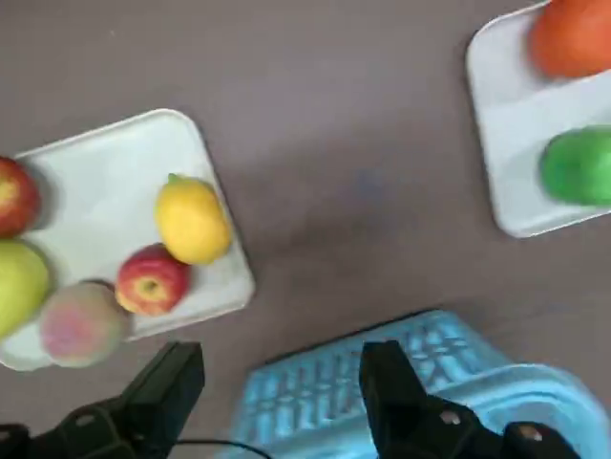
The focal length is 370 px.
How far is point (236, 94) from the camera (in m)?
0.359
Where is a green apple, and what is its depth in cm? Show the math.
Position in the image: (579, 163)
Endpoints: (575, 130), (575, 203)
Span in pixels = 203 - 130 = 73 px
Actual span ≈ 6.9 cm
Depth = focal length * actual span / span in pixels = 370 * 6.9 / 73 = 35.0 cm
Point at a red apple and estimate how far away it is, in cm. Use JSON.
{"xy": [150, 280], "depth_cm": 34.7}
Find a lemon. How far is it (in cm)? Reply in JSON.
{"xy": [193, 221], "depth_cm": 32.7}
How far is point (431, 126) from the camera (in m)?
0.372
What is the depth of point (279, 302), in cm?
41.4
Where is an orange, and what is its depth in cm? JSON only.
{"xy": [572, 33], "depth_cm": 29.6}
